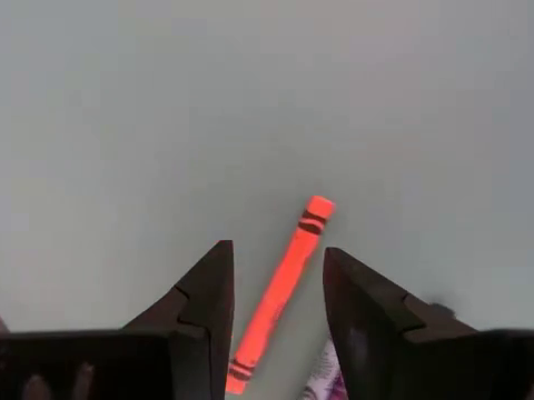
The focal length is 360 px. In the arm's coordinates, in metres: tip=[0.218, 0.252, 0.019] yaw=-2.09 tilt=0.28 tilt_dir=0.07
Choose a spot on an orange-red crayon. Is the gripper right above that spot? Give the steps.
Orange-red crayon: pixel (320, 207)
Going straight down, the gripper lands at: (286, 245)
Error right in the picture ≈ 0.012 m
Error up in the picture ≈ 0.014 m
Picture right, in the arm's axes = (cos(yaw), sin(yaw)) = (cos(-2.09), sin(-2.09)) = (-0.496, -0.868)
Picture up, in the arm's axes = (-sin(yaw), cos(yaw)) = (0.868, -0.496)
Move = error right * picture right + error up * picture up = 0.012 * (-0.496, -0.868) + 0.014 * (0.868, -0.496) = (0.006, -0.017) m
New position = tip + move = (0.218, 0.252) + (0.006, -0.017) = (0.224, 0.235) m
Length of the move = sqrt(0.006^2 + (-0.017)^2) = 0.018 m
Lined up (within 0.02 m)? 0.018 < 0.02, so yes
